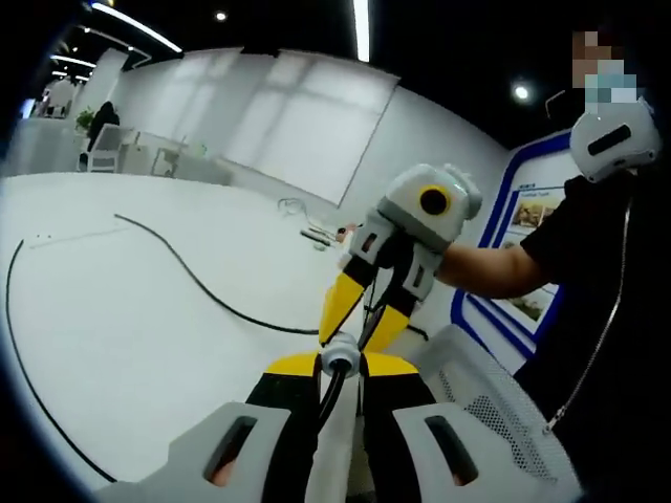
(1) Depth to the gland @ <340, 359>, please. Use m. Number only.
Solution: 0.11
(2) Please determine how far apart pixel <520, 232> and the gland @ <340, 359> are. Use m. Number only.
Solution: 2.11
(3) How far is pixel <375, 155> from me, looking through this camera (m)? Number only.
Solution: 2.30
